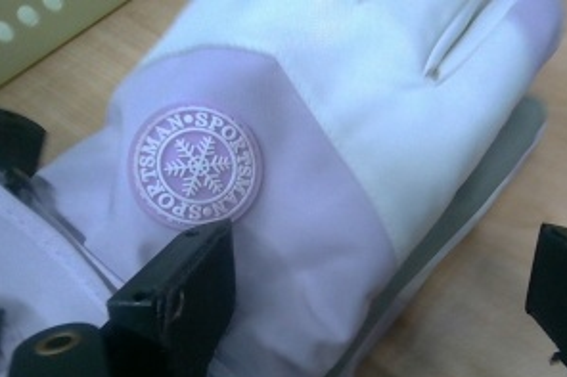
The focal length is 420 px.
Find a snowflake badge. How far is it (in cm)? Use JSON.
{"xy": [196, 161], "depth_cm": 9.1}
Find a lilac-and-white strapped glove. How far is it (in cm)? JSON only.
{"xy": [309, 115], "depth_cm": 10.0}
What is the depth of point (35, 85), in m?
0.218
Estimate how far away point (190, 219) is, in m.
0.094
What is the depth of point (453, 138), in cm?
10.4
